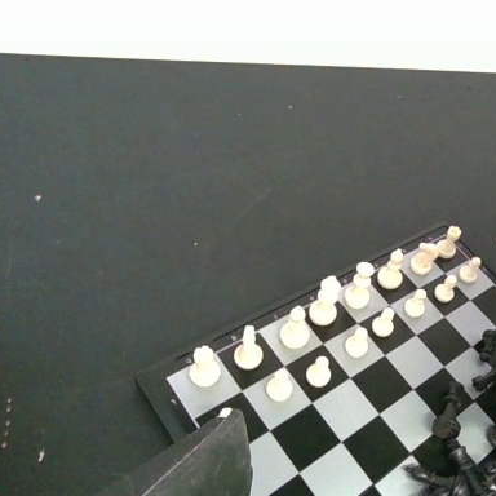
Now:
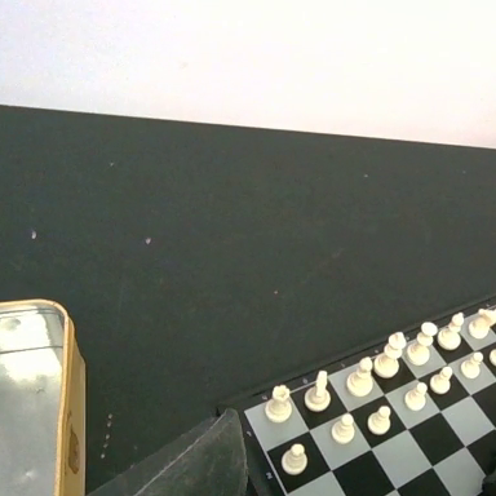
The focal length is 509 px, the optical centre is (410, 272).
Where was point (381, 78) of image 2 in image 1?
out of view
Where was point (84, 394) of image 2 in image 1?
out of view
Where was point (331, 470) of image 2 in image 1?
[269, 431]
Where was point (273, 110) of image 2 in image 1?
[177, 38]
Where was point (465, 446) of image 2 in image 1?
[413, 388]
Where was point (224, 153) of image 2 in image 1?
[122, 90]
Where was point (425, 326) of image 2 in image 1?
[361, 266]
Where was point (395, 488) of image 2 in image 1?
[341, 441]
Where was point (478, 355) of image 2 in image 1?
[421, 292]
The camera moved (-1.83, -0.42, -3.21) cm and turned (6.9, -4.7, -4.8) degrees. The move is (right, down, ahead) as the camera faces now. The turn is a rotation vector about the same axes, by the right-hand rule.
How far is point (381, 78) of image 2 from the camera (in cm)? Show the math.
In image 1: out of view, so can't triangulate
Estimated depth ≈ 62.7 cm
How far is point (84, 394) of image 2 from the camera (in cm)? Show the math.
In image 1: out of view, so can't triangulate
Estimated depth ≈ 33.3 cm
